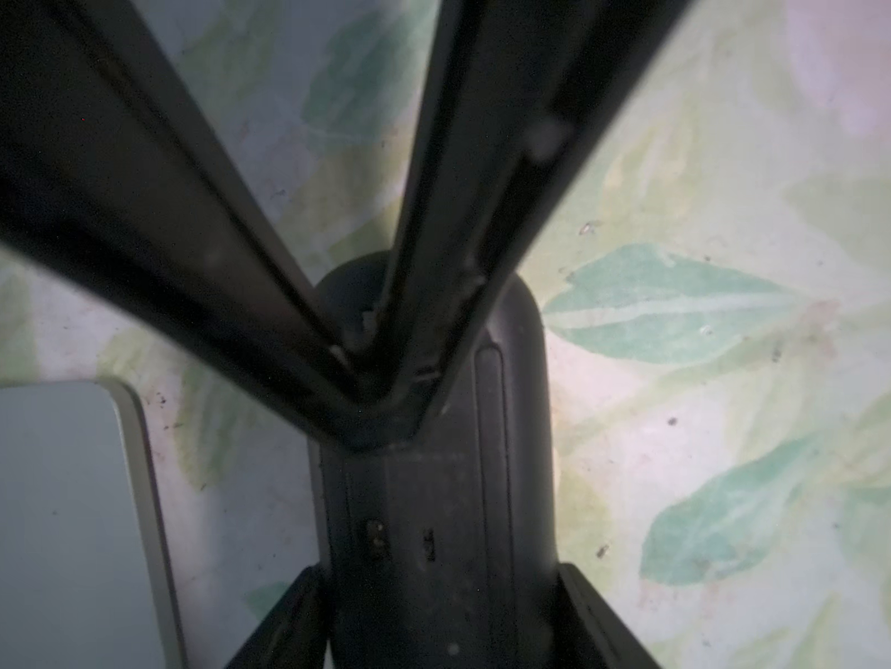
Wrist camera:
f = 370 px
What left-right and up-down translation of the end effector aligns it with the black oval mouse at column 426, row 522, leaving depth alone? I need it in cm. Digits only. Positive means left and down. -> +0.3, -3.0
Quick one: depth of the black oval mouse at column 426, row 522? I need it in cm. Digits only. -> 7.1
